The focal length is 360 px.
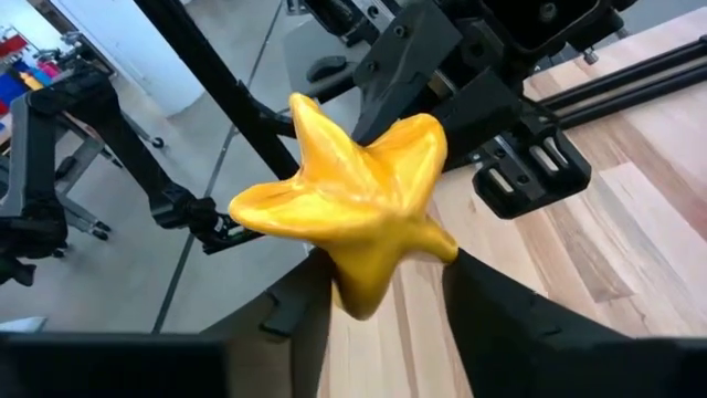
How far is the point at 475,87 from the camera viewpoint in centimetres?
16.3

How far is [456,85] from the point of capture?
18.8 centimetres

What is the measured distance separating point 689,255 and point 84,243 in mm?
3799

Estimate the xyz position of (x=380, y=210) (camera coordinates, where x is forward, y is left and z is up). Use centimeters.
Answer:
(9.1, -0.6, -0.2)

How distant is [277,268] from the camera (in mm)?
1855

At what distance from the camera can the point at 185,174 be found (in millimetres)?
3165

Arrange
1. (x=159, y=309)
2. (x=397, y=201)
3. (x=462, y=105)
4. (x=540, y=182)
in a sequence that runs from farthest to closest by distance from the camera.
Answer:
(x=159, y=309)
(x=540, y=182)
(x=462, y=105)
(x=397, y=201)

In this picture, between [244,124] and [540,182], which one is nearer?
[540,182]

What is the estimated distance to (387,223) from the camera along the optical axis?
9.1cm

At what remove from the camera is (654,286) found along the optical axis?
1.290ft

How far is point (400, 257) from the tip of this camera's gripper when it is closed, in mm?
15

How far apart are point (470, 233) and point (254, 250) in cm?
167.8

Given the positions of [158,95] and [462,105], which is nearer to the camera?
[462,105]

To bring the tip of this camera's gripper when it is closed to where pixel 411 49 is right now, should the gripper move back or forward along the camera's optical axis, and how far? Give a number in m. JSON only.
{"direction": "forward", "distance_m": 0.047}

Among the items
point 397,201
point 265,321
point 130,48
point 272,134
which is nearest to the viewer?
point 265,321

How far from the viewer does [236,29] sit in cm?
504.9

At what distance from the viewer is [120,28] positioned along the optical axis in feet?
10.773

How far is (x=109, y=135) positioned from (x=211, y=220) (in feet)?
0.792

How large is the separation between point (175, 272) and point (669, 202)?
2.352 m

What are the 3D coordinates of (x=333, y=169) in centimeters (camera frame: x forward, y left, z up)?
(9.8, 0.6, 0.9)

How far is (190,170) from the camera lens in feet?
10.435

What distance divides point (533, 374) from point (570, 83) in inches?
28.68

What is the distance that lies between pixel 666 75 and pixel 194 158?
3393 mm

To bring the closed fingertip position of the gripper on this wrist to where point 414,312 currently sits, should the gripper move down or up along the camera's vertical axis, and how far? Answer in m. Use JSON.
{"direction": "down", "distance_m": 0.135}

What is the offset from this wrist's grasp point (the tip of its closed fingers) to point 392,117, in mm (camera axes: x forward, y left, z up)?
(40, -5, 53)

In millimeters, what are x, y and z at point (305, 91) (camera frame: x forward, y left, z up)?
(984, 138, 304)
